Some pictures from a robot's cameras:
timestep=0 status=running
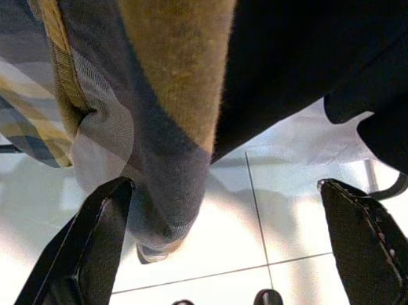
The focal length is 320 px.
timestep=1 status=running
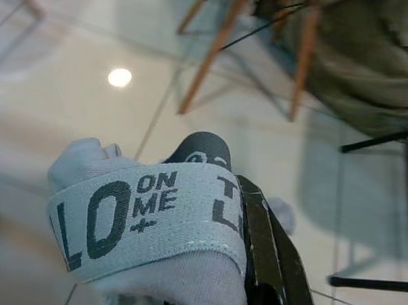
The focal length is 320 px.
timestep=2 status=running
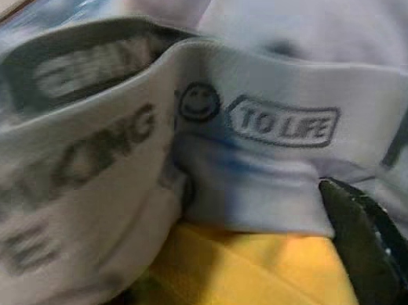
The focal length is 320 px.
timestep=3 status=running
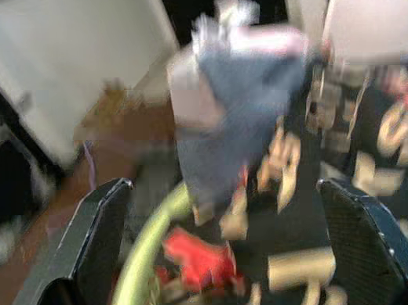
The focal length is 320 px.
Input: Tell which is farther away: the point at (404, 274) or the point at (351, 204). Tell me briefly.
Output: The point at (351, 204) is the more distant one.
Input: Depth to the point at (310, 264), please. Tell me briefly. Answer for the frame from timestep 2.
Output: Approximately 8.2 cm.
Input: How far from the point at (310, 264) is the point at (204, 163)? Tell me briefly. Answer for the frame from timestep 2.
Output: Estimated: 3.8 cm.
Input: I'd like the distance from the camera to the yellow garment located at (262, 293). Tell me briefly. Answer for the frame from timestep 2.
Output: 7.6 cm, roughly.
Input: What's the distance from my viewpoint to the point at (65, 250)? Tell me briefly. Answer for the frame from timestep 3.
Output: It's 7.1 cm away.
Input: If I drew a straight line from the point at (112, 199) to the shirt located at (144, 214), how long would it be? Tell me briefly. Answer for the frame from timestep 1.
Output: 1.0 cm
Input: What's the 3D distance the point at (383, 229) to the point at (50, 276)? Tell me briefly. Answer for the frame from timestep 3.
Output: Roughly 7.7 cm in a straight line.
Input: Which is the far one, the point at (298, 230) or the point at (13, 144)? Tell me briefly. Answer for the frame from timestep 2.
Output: Probably the point at (298, 230).
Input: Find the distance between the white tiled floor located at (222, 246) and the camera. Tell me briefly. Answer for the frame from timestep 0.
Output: It's 68.2 cm away.
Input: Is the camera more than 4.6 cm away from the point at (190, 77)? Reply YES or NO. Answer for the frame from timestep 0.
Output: YES
